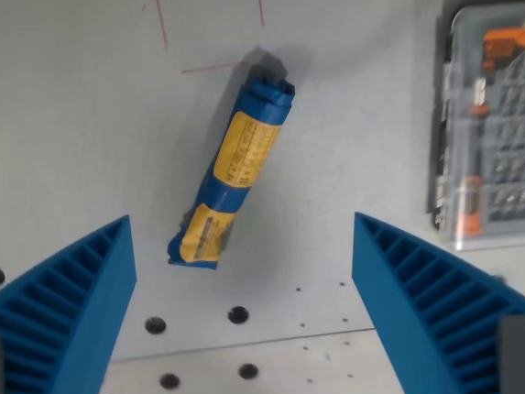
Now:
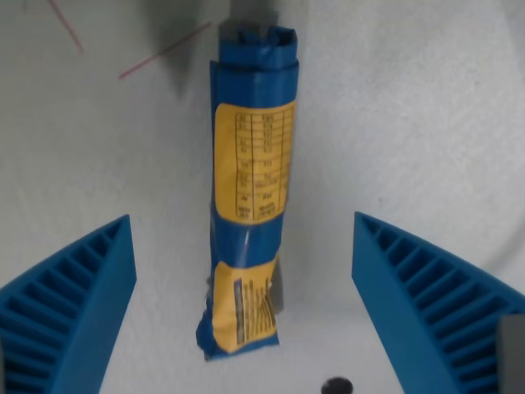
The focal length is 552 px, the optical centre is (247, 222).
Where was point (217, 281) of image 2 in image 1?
[196, 214]
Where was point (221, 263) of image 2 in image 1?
[203, 204]
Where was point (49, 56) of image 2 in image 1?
[146, 44]
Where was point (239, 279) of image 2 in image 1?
[211, 217]
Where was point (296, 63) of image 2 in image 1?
[290, 106]
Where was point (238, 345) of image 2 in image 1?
[193, 259]
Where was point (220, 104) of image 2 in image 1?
[239, 111]
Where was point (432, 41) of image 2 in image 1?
[366, 120]
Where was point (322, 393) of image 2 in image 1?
[228, 315]
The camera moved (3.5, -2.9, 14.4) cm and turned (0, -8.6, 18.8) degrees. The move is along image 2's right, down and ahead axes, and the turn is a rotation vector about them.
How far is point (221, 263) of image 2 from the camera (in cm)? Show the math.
Same point in image 1: (203, 204)
Lens distortion: small
Corrected for the turn = (203, 204) rotated by (0, 8.6, -18.8) degrees = (281, 206)
Parallax in x = 281 - 221 = 60 px
Pixels from centre = 281 - 247 = 34 px
Depth = (focal length * move right - pixels from centre * move ahead) / parallax = (552 * 3.5 - 34 * 14.4) / 60 = (1932 - 489.6) / 60 = 1442.4 / 60 = 24.0 cm
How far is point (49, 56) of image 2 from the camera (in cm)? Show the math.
Same point in image 1: (146, 44)
Lens distortion: small
Corrected for the turn = (146, 44) rotated by (0, 8.6, -18.8) degrees = (178, 76)
Parallax in x = 178 - 49 = 129 px
Pixels from centre = 178 - 247 = -69 px
Depth = (focal length * move right - pixels from centre * move ahead) / parallax = (552 * 3.5 - (-69) * 14.4) / 129 = (1932 - (-993.6)) / 129 = 2925.6 / 129 = 22.7 cm
